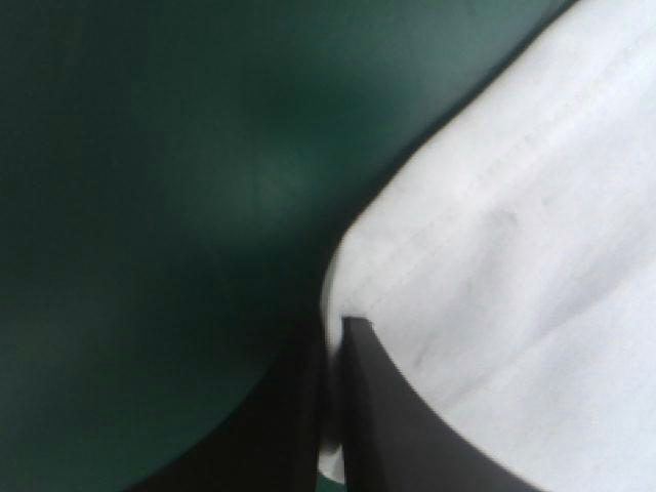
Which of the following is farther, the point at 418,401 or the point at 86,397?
the point at 86,397

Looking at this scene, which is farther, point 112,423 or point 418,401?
point 112,423

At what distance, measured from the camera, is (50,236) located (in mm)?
104

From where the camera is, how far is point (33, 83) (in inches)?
3.76

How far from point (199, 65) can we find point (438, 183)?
5.1cm

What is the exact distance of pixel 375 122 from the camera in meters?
0.097

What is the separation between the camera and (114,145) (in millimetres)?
98

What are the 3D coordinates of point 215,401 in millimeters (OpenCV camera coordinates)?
(-25, 41, 115)

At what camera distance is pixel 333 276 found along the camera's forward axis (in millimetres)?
106

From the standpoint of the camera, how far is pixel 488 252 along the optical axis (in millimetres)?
108

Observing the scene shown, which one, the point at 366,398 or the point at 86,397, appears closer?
the point at 366,398

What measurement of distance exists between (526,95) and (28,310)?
0.111 m

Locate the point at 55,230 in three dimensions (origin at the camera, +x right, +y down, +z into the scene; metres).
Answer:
(-0.055, 0.002, 0.104)

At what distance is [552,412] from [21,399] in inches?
4.93

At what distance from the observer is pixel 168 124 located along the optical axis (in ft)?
0.318

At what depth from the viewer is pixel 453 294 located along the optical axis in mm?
110

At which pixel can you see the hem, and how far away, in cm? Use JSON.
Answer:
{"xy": [395, 241], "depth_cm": 10.5}

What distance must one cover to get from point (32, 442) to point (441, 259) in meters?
0.104
